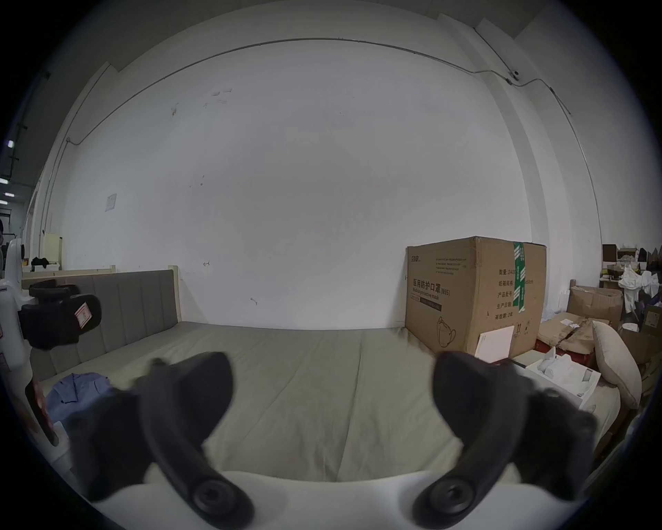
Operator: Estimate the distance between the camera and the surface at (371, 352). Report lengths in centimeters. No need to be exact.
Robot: 80 cm
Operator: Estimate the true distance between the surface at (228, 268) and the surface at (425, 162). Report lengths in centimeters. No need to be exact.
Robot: 148 cm
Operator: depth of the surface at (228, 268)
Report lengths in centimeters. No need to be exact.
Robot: 110 cm
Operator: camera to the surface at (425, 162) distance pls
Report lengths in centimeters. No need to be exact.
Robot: 113 cm
